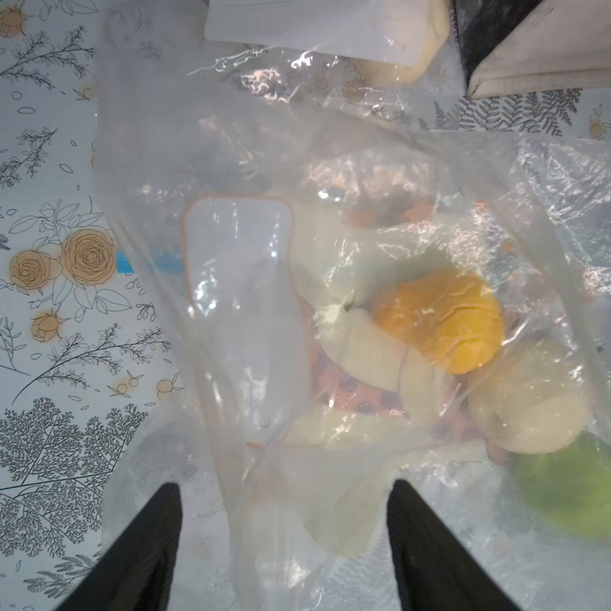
**Question:** I'm aiming for the yellow fruit @ (439,312): left or right from here?
**Answer:** Right.

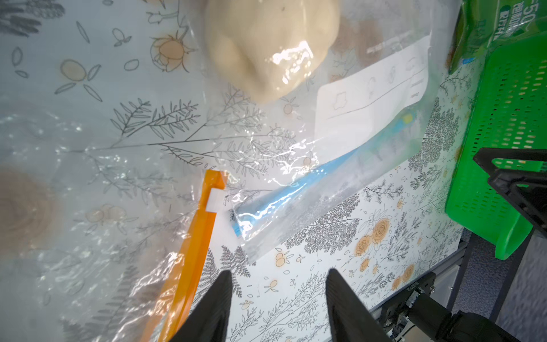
**Question:** I'm aiming for the green crisp packet @ (494,23): left or right from here?
**Answer:** Right.

